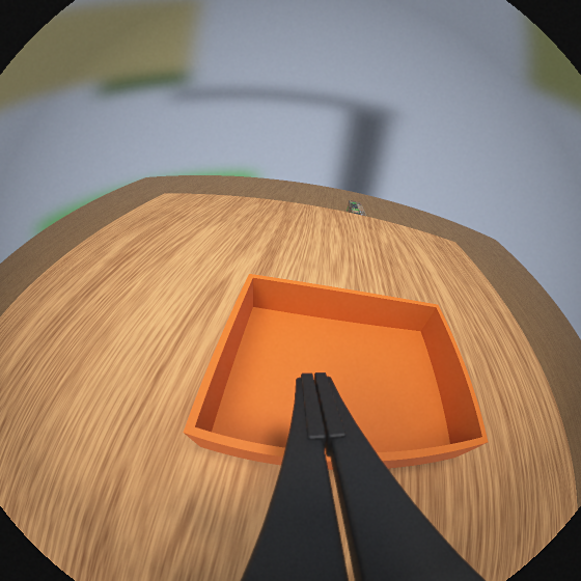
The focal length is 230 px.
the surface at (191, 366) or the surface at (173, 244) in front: The surface at (191, 366).
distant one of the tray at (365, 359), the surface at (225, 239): The surface at (225, 239).
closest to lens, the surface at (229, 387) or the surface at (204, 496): The surface at (204, 496).
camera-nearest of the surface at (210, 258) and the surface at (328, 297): The surface at (328, 297).
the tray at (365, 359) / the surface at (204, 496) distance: 17.3 centimetres.
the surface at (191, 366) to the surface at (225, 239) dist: 23.5 centimetres.
